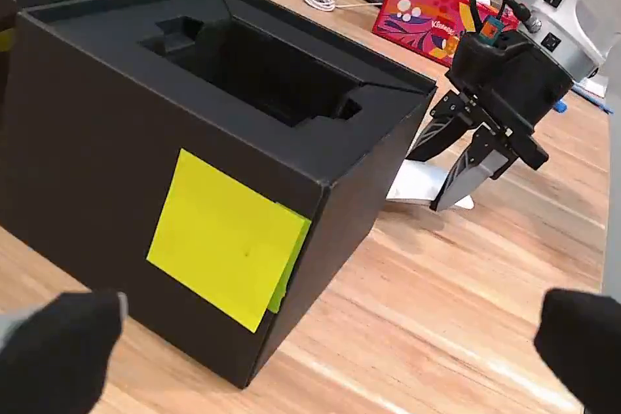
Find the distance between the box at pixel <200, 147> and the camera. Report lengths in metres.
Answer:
~0.34 m
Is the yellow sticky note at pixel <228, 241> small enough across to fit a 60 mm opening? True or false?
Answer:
false
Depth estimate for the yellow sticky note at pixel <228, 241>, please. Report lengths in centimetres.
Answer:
~35 cm
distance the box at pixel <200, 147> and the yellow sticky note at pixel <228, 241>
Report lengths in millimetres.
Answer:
~57 mm
